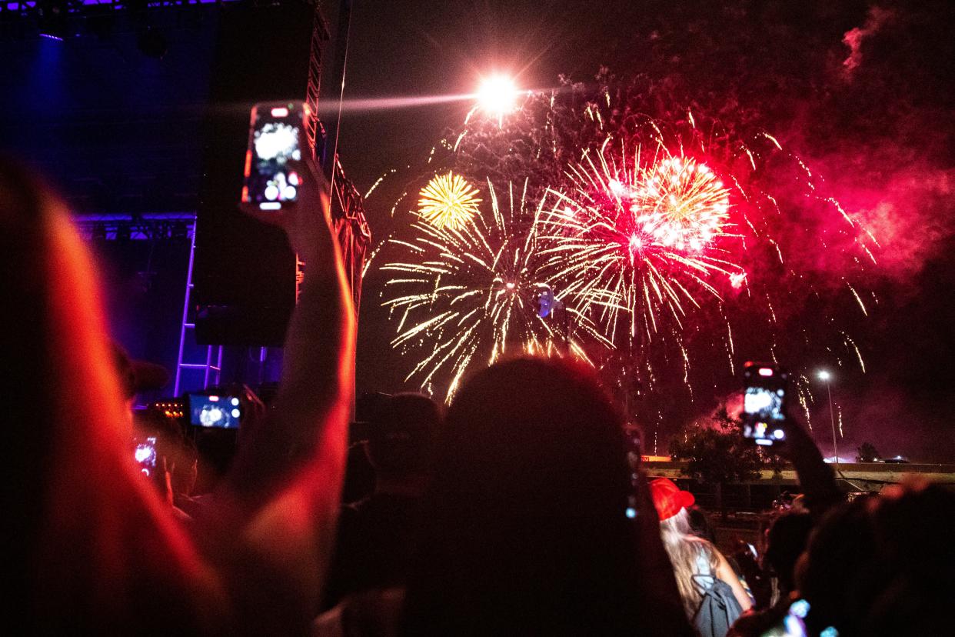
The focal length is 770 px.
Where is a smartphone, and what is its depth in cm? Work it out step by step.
Position in the image: (274, 155)
Endpoints: (267, 210), (283, 102)
Size in the image = √((283 − 267)² + (210 − 102)²) = 109 px
True size ≈ 15.0 cm
Distance = focal length × true size / size in the image = 770 × 15.0 / 109 = 106.0 cm
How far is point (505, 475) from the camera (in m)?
0.886
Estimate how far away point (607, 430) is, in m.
0.899
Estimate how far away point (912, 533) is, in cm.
98.6
